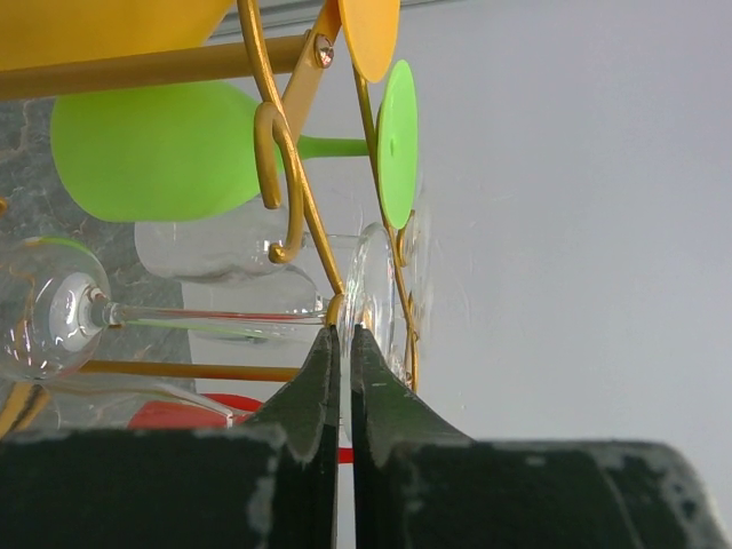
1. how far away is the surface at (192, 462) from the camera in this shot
3.2 centimeters
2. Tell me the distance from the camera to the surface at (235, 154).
24.3 centimeters
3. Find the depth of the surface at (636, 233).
60.3 centimeters
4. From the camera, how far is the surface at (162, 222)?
24.8 centimeters
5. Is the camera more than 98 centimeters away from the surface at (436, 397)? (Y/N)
N
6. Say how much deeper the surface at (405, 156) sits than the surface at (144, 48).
6.1 centimeters
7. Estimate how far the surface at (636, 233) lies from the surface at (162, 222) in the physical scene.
55.8 centimeters
